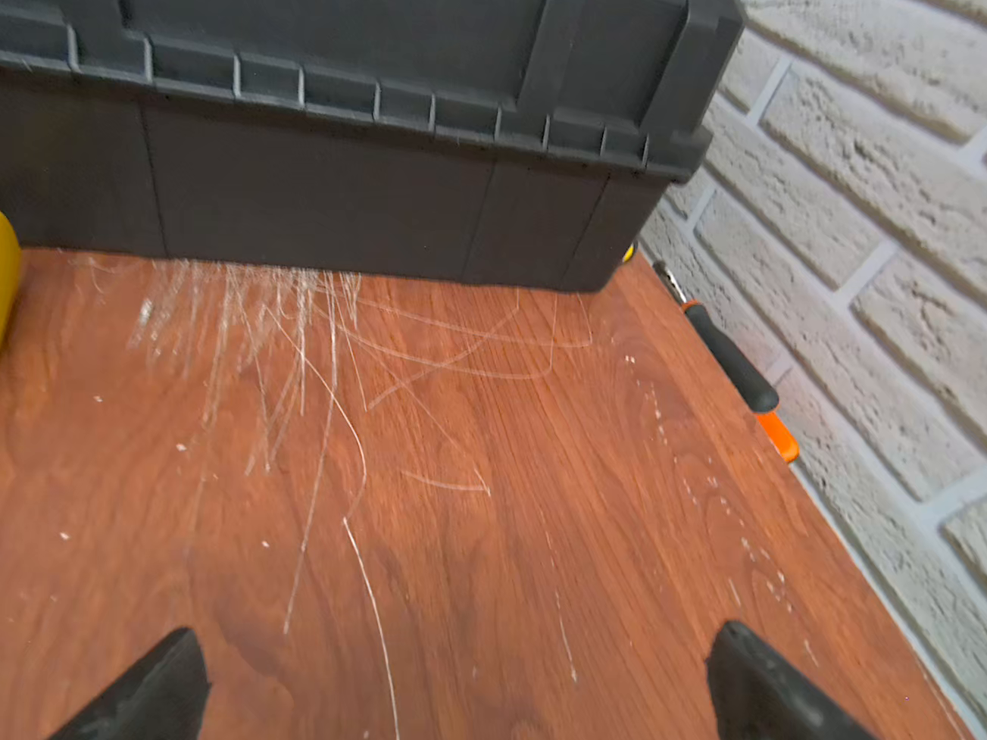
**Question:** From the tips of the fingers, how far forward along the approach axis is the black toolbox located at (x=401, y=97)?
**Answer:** 19.3 cm ahead.

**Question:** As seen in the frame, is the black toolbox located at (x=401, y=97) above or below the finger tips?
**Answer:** The black toolbox located at (x=401, y=97) appears above the finger tips in the frame.

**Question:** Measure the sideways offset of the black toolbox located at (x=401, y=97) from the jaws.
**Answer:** I'd say 2.9 cm to the left.

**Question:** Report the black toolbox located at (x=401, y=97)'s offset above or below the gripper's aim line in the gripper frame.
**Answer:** You'd move 8.6 cm up.

